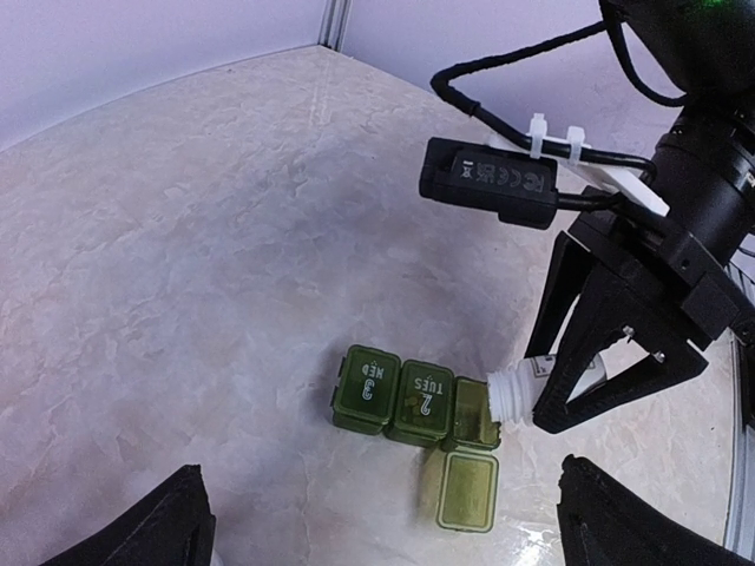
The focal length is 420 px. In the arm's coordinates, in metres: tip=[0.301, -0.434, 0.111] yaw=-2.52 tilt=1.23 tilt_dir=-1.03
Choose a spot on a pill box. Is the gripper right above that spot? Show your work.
Pill box: at (366, 392)
Spot straight below the gripper: (334, 543)
Offset right in the picture: about 0.010 m
Offset up in the picture: about 0.070 m
Picture right, in the arm's axes = (cos(yaw), sin(yaw)) = (cos(-2.52), sin(-2.52)) = (-0.813, -0.582)
Picture up, in the arm's axes = (-sin(yaw), cos(yaw)) = (0.582, -0.813)
Move = offset right * picture right + offset up * picture up = 0.010 * (-0.813, -0.582) + 0.070 * (0.582, -0.813) = (0.033, -0.063) m
Target = tip + move = (0.301, -0.434) + (0.033, -0.063) = (0.334, -0.497) m
Distance to move = sqrt(0.033^2 + (-0.063)^2) = 0.071 m
Lined up (within 0.02 m)? 0.071 >= 0.02, so no
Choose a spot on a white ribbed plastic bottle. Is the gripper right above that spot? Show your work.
White ribbed plastic bottle: at (514, 388)
Spot straight below the gripper: (334, 543)
Offset right in the picture: about 0.073 m
Offset up in the picture: about 0.061 m
Picture right, in the arm's axes = (cos(yaw), sin(yaw)) = (cos(-2.52), sin(-2.52)) = (-0.813, -0.582)
Picture up, in the arm's axes = (-sin(yaw), cos(yaw)) = (0.582, -0.813)
Move = offset right * picture right + offset up * picture up = 0.073 * (-0.813, -0.582) + 0.061 * (0.582, -0.813) = (-0.024, -0.092) m
Target = tip + move = (0.301, -0.434) + (-0.024, -0.092) = (0.277, -0.526) m
Distance to move = sqrt((-0.024)^2 + (-0.092)^2) = 0.095 m
Lined up (within 0.02 m)? 0.095 >= 0.02, so no
